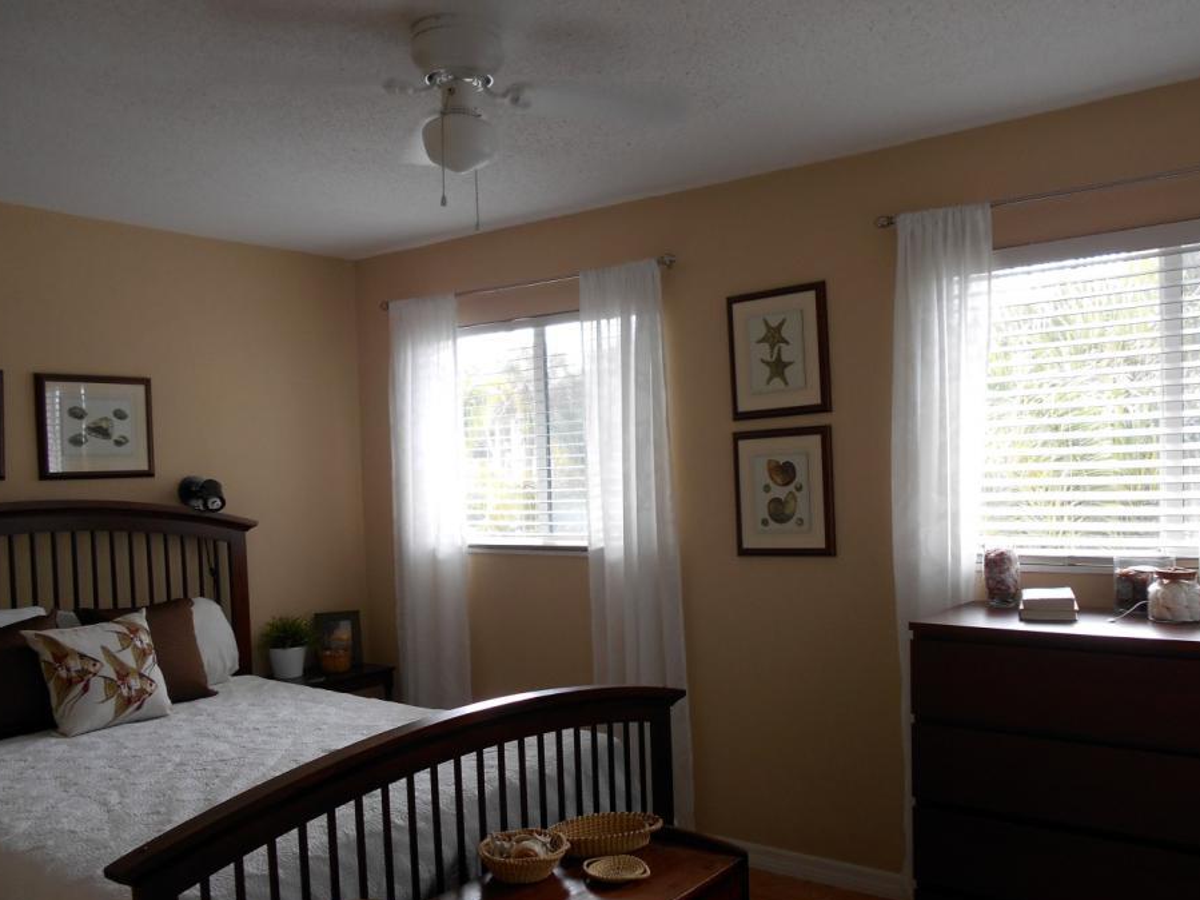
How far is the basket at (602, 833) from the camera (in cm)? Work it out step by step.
Endpoints: (563, 838), (664, 825)
Physical size ≈ 25.5 cm
Apparent size = √((664 − 563)² + (838 − 825)²) = 102 px
Focal length ≈ 1030 px
Distance = focal length × physical size / apparent size = 1030 × 25.5 / 102 = 257.5 cm
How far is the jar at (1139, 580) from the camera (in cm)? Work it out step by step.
Endpoints: (1114, 559), (1171, 559)
Physical size ≈ 15.7 cm
Apparent size = 1171 − 1114 = 57 px
Distance = focal length × physical size / apparent size = 1030 × 15.7 / 57 = 283.7 cm
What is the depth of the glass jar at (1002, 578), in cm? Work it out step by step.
Endpoints: (1000, 547), (1003, 607)
Physical size ≈ 17.8 cm
Apparent size = √((1003 − 1000)² + (607 − 547)²) = 60 px
Distance = focal length × physical size / apparent size = 1030 × 17.8 / 60 = 305.6 cm
